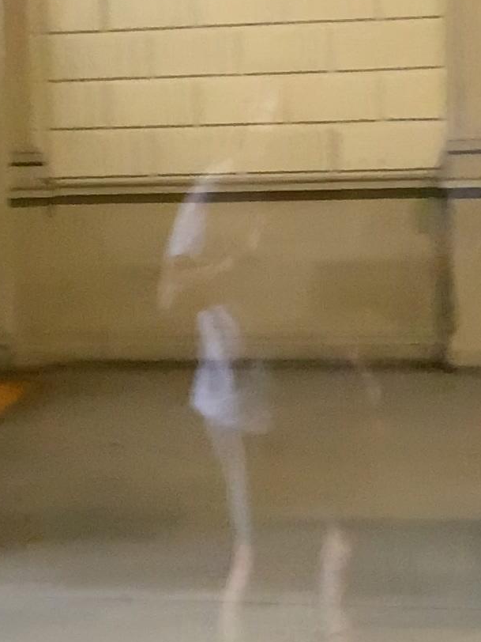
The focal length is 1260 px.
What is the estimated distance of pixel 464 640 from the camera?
3.96 meters

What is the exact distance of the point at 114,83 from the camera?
55.7 inches

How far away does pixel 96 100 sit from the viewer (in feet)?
4.64

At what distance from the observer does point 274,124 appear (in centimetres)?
142

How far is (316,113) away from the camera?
55.7 inches

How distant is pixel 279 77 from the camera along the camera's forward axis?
1.41 m

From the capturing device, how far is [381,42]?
55.3 inches
